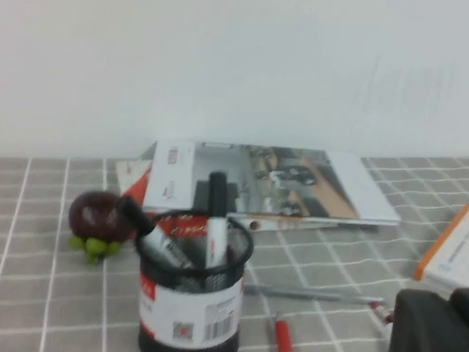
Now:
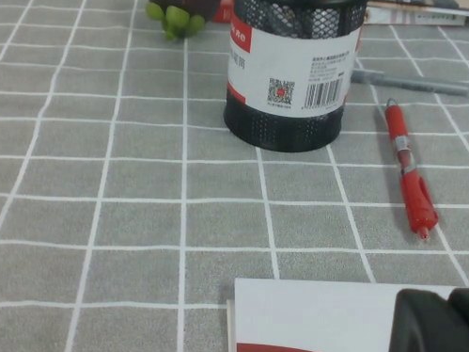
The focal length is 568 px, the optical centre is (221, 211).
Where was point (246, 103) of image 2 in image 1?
[155, 338]
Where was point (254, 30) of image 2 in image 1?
[157, 285]
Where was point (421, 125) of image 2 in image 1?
[304, 335]
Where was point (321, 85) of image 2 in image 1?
[216, 323]
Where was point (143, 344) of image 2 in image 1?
out of view
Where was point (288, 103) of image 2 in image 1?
[189, 338]
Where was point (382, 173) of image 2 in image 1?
out of view
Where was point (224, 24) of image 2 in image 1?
hidden
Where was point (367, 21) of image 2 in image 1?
[258, 229]
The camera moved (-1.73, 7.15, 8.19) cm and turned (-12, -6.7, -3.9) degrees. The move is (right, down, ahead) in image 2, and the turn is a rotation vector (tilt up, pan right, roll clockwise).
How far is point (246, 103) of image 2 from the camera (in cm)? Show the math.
In image 1: (155, 338)
Lens distortion: small
Corrected for the turn = (155, 338) rotated by (12, 6.7, 3.9) degrees = (218, 214)
Disparity in y = 214 - 103 = 111 px
Pixels from centre = 214 - 211 = 3 px
Depth = (focal length * move down - pixels from centre * move ahead) / disparity = (568 * 7.15 - 3 * 8.19) / 111 = (4061.2 - 24.57) / 111 = 4036.63 / 111 = 36.4 cm
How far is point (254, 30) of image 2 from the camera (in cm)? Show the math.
In image 1: (157, 285)
Lens distortion: small
Corrected for the turn = (157, 285) rotated by (12, 6.7, 3.9) degrees = (223, 163)
Disparity in y = 163 - 30 = 133 px
Pixels from centre = 163 - 211 = -48 px
Depth = (focal length * move down - pixels from centre * move ahead) / disparity = (568 * 7.15 - (-48) * 8.19) / 133 = (4061.2 - (-393.12)) / 133 = 4454.32 / 133 = 33.5 cm
